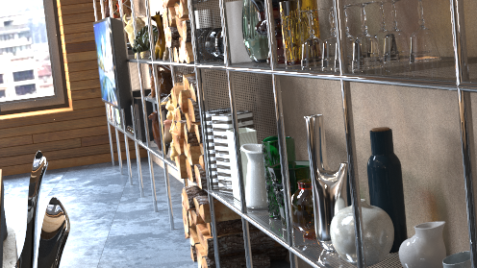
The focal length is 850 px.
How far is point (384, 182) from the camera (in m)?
2.52
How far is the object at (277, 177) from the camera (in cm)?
316.7
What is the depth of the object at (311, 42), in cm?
259.8
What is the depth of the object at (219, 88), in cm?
392.0
